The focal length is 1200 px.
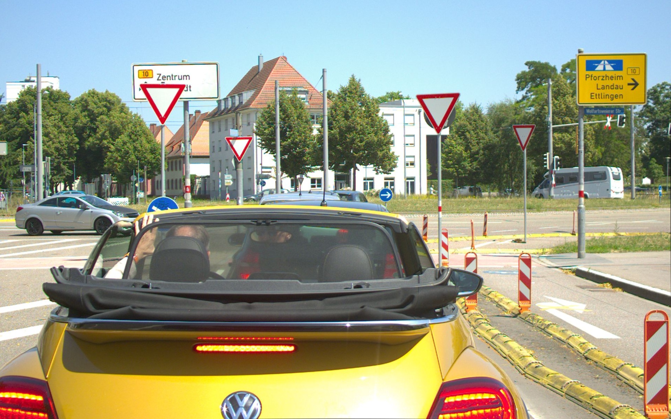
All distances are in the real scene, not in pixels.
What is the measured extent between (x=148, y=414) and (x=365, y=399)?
2.01 feet

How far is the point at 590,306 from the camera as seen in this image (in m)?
16.0

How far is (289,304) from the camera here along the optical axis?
3.83 meters

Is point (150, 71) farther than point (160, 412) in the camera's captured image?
Yes

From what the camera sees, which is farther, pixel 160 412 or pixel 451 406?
pixel 451 406

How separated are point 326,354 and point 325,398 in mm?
123

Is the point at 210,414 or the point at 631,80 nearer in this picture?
the point at 210,414

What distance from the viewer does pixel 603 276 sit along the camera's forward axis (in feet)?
67.0

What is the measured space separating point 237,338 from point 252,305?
0.25 meters

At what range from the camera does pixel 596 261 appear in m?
25.0

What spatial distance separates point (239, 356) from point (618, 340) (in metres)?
9.59

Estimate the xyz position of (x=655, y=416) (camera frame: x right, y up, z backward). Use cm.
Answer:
(216, -141, -804)

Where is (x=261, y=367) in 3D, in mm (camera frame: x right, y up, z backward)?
(-209, -473, -3509)

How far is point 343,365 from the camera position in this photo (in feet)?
11.4

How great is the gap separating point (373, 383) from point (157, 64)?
22.6 m

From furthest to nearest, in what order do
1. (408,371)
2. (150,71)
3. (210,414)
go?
(150,71) → (408,371) → (210,414)

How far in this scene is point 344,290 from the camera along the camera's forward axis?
4.64 meters

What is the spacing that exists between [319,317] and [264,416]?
1.54 ft

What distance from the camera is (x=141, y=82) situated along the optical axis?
24.9 m

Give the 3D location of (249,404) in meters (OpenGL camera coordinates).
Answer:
(-0.24, -0.55, -3.36)

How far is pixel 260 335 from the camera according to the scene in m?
3.67

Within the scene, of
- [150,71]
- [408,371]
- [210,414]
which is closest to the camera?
[210,414]

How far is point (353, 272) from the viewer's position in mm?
4636
